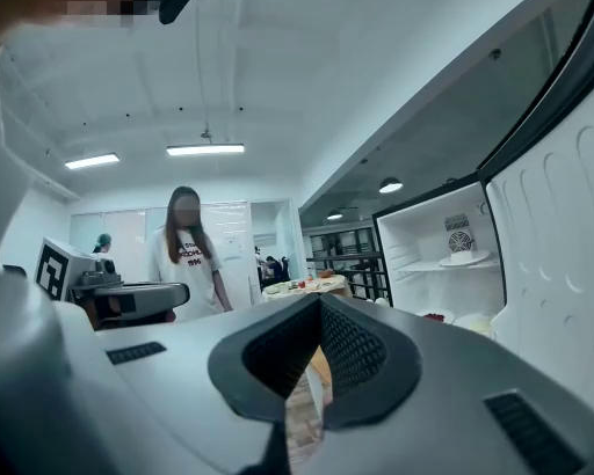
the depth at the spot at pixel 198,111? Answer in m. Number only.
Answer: 2.50
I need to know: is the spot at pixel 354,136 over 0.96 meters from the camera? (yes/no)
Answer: Yes
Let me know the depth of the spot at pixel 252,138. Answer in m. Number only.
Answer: 3.43
